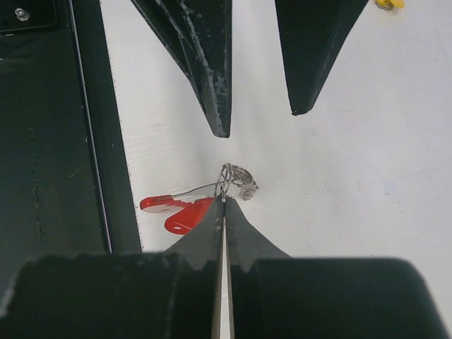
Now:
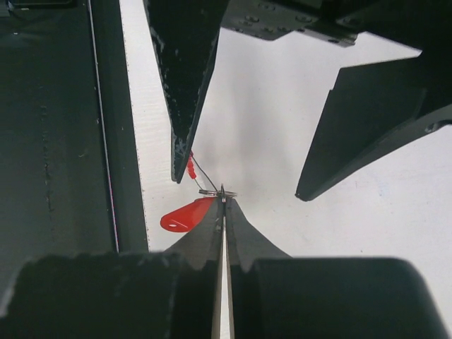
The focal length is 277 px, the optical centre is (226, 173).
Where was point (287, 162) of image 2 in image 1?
[284, 166]
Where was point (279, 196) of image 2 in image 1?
[278, 203]
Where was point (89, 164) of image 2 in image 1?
[79, 184]
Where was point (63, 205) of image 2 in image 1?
[55, 228]
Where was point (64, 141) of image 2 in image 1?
[53, 162]
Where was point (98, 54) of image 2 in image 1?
[84, 73]
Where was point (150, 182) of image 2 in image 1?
[143, 198]
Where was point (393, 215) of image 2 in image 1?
[402, 214]
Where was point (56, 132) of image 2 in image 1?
[45, 153]
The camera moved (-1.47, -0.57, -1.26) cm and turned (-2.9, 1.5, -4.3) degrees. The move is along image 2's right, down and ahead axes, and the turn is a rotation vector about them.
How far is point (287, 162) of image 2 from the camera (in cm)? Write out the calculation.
Same point in image 1: (284, 166)
Lens distortion: small
Without the rotation = (284, 166) rotated by (2.9, -1.5, 4.3) degrees = (277, 156)
Shift in x = 277 - 287 = -10 px
Pixels from centre = 277 - 226 = 51 px
Depth = (focal length * move right - pixels from centre * move ahead) / shift = (277 * (-1.47) - 51 * (-1.26)) / (-10) = (-407.19 - (-64.26)) / (-10) = -342.93 / (-10) = 34.3 cm
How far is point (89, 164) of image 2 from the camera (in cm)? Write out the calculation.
Same point in image 1: (79, 184)
Lens distortion: small
Without the rotation = (79, 184) rotated by (2.9, -1.5, 4.3) degrees = (70, 159)
Shift in x = 70 - 89 = -19 px
Pixels from centre = 70 - 226 = -156 px
Depth = (focal length * move right - pixels from centre * move ahead) / shift = (277 * (-1.47) - (-156) * (-1.26)) / (-19) = (-407.19 - 196.56) / (-19) = -603.75 / (-19) = 31.8 cm
